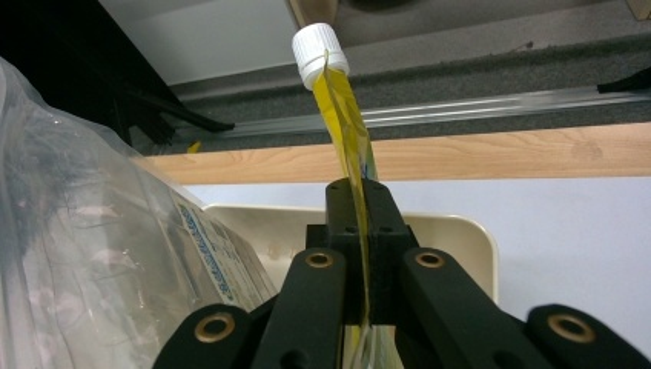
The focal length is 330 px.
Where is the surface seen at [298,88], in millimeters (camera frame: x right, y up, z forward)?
(-115, 416, 1455)

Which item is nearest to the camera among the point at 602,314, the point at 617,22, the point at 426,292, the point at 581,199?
the point at 426,292

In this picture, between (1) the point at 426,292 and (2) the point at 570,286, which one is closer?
(1) the point at 426,292

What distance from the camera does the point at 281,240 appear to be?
307 millimetres

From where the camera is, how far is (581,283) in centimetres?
24.6

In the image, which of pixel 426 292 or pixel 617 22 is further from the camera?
pixel 617 22

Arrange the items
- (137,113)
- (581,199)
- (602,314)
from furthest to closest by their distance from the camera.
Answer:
(137,113) → (581,199) → (602,314)

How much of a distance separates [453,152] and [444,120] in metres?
0.831

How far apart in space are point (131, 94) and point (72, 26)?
11.17 inches

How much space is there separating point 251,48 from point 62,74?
0.710m

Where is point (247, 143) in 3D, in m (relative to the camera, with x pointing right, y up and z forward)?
(-0.319, 0.167, 1.385)

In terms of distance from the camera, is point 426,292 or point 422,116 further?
point 422,116

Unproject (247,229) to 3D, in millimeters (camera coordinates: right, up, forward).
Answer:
(-70, -42, 304)

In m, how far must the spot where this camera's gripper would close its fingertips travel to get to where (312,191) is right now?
0.261

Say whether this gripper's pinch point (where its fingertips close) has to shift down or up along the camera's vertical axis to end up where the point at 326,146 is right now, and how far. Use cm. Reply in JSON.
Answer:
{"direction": "up", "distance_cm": 5.4}

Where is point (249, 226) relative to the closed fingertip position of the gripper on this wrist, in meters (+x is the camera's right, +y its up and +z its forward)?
(-0.076, -0.031, 0.185)

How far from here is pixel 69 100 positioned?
1287 mm

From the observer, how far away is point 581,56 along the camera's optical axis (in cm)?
108.7

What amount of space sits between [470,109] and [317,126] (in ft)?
1.812

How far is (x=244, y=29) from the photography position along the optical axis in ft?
4.356

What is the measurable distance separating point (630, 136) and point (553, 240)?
14.7cm

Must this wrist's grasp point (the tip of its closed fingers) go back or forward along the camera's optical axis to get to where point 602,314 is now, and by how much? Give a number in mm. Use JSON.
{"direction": "forward", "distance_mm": 120}

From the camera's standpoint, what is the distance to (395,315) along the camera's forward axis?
0.079m

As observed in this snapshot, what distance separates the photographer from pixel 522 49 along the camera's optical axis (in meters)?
1.176

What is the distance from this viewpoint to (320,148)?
430 millimetres

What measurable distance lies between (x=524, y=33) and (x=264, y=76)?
104.4cm

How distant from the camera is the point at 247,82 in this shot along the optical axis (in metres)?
1.527
